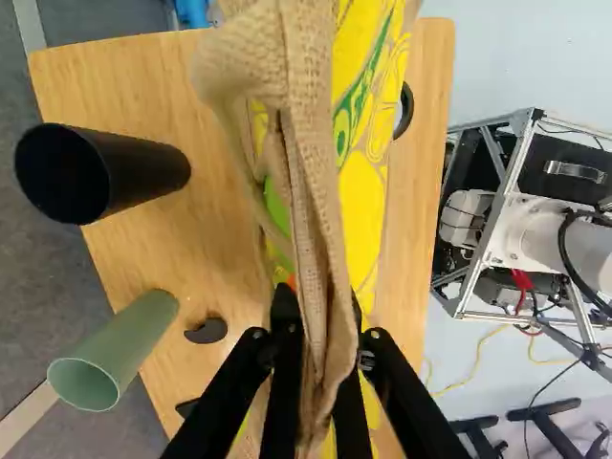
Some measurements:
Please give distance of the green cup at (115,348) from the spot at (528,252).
I get 83.1 centimeters.
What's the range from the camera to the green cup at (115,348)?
It's roughly 29.1 centimeters from the lens.
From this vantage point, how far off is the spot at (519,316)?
I'd estimate 70.1 centimeters.
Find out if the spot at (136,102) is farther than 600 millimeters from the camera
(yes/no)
No.
